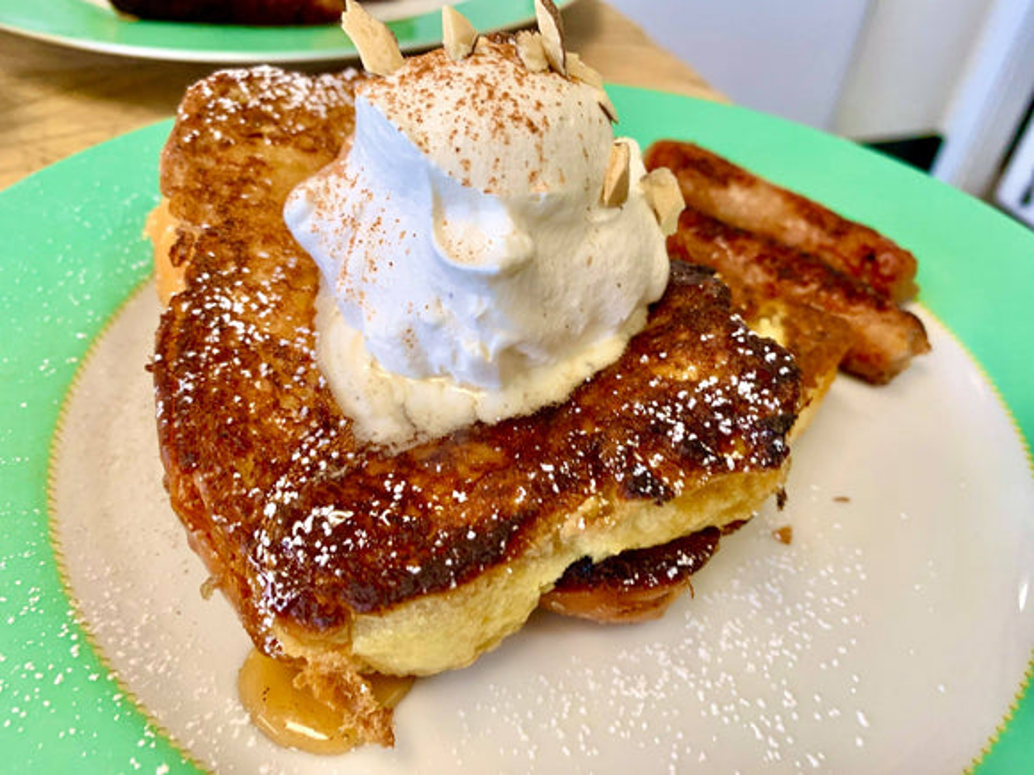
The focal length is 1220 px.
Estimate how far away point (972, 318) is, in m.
0.290
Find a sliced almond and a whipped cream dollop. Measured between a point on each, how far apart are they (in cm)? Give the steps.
Sliced almond: pixel (664, 198), depth: about 22.7 cm
Whipped cream dollop: pixel (475, 246), depth: about 20.1 cm
Offset across the image: about 3.6 cm
Depth offset = 22.7 - 20.1 = 2.6 cm
Straight-line distance = sqrt(offset across the image^2 + depth offset^2) = sqrt(3.6^2 + 2.6^2) = 4.4 cm
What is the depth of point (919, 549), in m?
0.243
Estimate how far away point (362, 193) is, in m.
0.214
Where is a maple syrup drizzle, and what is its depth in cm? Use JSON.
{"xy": [303, 708], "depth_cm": 20.5}
